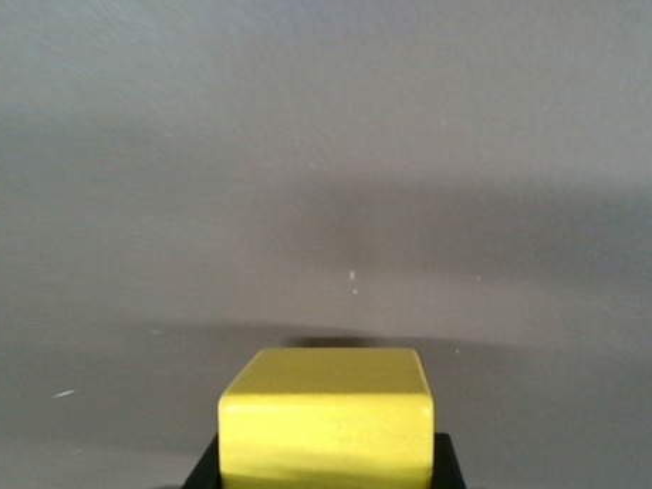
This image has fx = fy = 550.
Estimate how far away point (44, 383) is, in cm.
19.3
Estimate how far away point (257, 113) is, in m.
0.171
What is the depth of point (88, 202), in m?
0.177
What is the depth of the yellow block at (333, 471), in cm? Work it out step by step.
True span ≈ 5.1 cm
Edges: (220, 471), (431, 471)
Span in the image = 431 - 220 = 211 px
Depth = focal length * true span / span in the image = 550 * 5.1 / 211 = 13.3 cm
